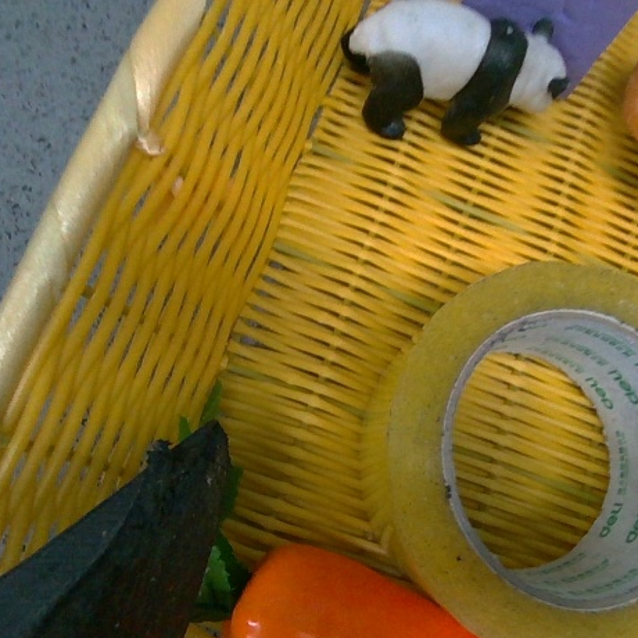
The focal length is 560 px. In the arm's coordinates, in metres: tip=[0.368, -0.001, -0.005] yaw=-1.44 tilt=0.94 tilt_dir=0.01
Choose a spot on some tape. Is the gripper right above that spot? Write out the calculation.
Tape: pixel (634, 588)
Going straight down, the gripper lands at: (410, 480)
Offset right in the picture ≈ 0.067 m
Offset up in the picture ≈ -0.025 m
Picture right, in the arm's axes = (cos(yaw), sin(yaw)) = (cos(-1.44), sin(-1.44)) = (0.130, -0.991)
Picture up, in the arm's axes = (-sin(yaw), cos(yaw)) = (0.991, 0.130)
Move = offset right × picture right + offset up × picture up = 0.067 × (0.130, -0.991) + (-0.025) × (0.991, 0.130) = (-0.016, -0.070) m
Goal = tip + move = (0.368, -0.001) + (-0.016, -0.070) = (0.352, -0.071) m
Distance to move = √((-0.016)² + (-0.070)²) = 0.072 m
Lined up (within 0.02 m)? 0.072 ≥ 0.02, so no
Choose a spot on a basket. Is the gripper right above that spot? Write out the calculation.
Basket: pixel (233, 236)
Going straight down, the gripper lands at: (410, 480)
Offset right in the picture ≈ -0.056 m
Offset up in the picture ≈ 0.079 m
Picture right, in the arm's axes = (cos(yaw), sin(yaw)) = (cos(-1.44), sin(-1.44)) = (0.130, -0.991)
Picture up, in the arm's axes = (-sin(yaw), cos(yaw)) = (0.991, 0.130)
Move = offset right × picture right + offset up × picture up = -0.056 × (0.130, -0.991) + 0.079 × (0.991, 0.130) = (0.071, 0.066) m
Goal = tip + move = (0.368, -0.001) + (0.071, 0.066) = (0.439, 0.065) m
Distance to move = √(0.071² + 0.066²) = 0.097 m
Lined up (within 0.02 m)? 0.097 ≥ 0.02, so no
